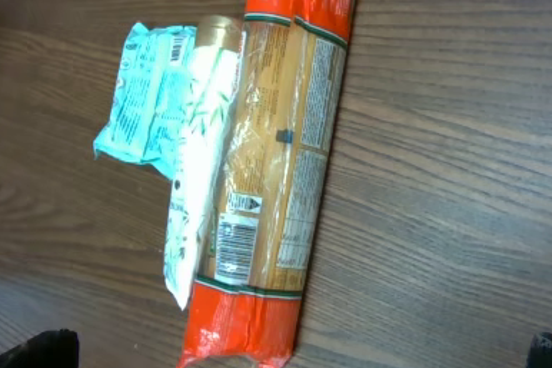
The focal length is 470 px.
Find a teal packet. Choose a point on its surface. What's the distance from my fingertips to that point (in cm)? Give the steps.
Where the fingertips would meet: pixel (296, 358), depth ≈ 9.5 cm
Teal packet: pixel (138, 136), depth ≈ 37.7 cm
Forward = object depth − fingertip depth = 37.7 − 9.5 = 28.2 cm
Right of the fingertips ≈ -12.9 cm
Down from the fingertips ≈ -7.6 cm
Distance = √(forward² + right² + down²) = √(28.2² + (-12.9)² + (-7.6)²) = 31.9 cm
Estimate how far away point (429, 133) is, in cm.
31.6
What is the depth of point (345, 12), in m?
0.333
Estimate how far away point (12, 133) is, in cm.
49.1
